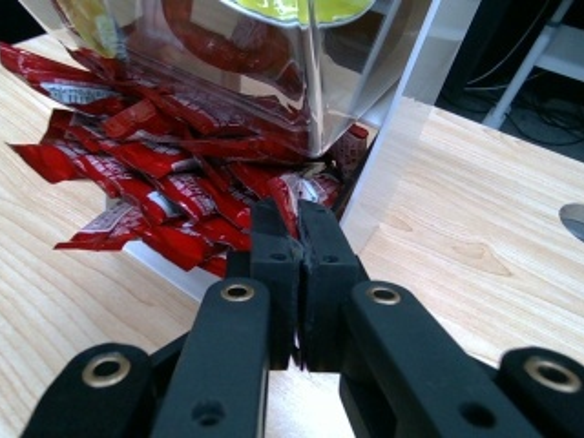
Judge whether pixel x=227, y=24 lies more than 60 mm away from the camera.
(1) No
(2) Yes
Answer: 2
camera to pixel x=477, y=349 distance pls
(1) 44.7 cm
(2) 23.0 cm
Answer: 2
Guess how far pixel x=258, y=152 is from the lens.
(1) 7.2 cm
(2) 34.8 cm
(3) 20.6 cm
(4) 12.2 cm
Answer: 4
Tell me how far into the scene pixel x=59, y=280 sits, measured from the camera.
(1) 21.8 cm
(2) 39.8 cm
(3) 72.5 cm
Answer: 1
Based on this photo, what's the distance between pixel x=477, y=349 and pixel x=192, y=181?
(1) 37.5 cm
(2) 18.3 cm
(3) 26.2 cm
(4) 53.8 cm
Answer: 2
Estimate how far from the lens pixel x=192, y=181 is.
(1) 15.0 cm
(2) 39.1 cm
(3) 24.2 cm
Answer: 1
